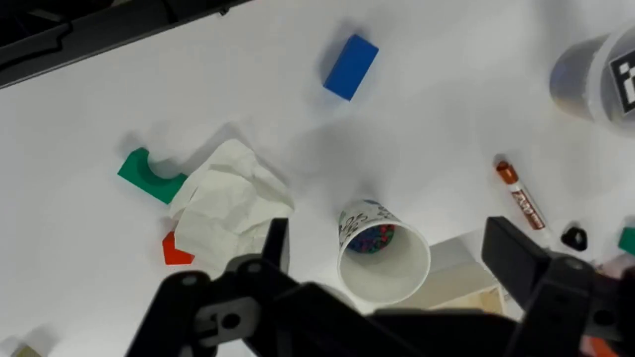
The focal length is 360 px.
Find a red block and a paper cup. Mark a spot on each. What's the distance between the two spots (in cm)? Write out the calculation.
Red block: pixel (174, 252), depth: about 41.5 cm
Paper cup: pixel (385, 262), depth: about 40.4 cm
Difference across the image: about 23.8 cm
Depth difference = 41.5 - 40.4 = 1.1 cm
Straight-line distance = sqrt(difference across the image^2 + depth difference^2) = sqrt(23.8^2 + 1.1^2) = 23.8 cm
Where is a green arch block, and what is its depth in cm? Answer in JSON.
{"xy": [152, 179], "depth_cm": 39.9}
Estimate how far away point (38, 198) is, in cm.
41.8
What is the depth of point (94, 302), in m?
0.456
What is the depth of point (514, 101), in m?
0.421
